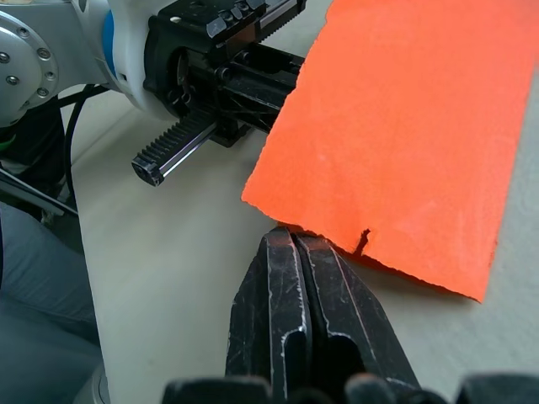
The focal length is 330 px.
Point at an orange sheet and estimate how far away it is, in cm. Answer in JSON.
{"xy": [393, 138], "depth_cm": 11.0}
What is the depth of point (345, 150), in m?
0.106
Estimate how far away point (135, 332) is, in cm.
18.0
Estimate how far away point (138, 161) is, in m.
0.140
